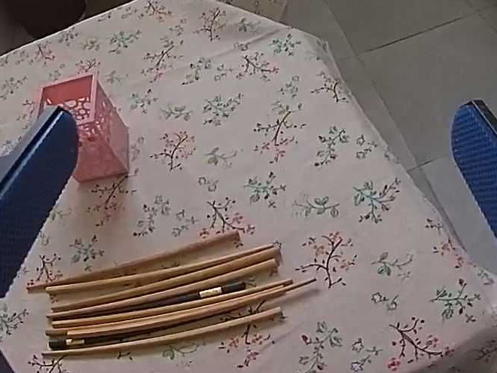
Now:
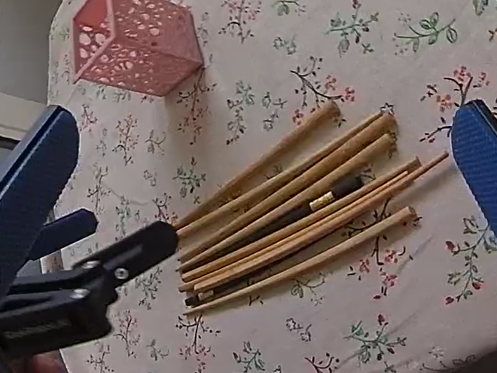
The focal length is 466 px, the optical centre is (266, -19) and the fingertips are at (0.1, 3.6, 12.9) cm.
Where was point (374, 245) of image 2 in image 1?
[245, 329]
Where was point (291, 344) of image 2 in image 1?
out of view
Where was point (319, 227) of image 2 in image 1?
[202, 310]
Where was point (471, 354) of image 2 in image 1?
out of view
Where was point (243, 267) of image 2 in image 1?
[121, 327]
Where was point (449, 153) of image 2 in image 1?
[315, 280]
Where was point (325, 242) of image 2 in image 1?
[204, 321]
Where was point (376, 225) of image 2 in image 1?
[250, 316]
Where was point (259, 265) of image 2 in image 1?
[138, 328]
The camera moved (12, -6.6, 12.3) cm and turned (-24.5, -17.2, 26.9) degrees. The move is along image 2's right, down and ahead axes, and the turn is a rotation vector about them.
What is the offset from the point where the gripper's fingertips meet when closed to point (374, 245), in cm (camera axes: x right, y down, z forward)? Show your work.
Same point in image 1: (245, 329)
Lens distortion: too large to triangulate
Depth ≈ 25.6 cm
Right of the camera ≈ 6.9 cm
Down from the camera ≈ 16.8 cm
Offset = (right, down, depth) - fingertips = (6.9, 16.8, 25.6) - (0.1, 3.6, 12.9) = (6.8, 13.2, 12.7) cm
Between the fingers? no
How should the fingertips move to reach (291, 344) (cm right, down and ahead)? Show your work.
Same point in image 1: out of view, so can't triangulate
Depth ≈ 26.0 cm
Right of the camera ≈ 1.8 cm
Down from the camera ≈ 26.3 cm
Offset = (right, down, depth) - fingertips = (1.8, 26.3, 26.0) - (0.1, 3.6, 12.9) = (1.7, 22.7, 13.1) cm
Between the fingers? no
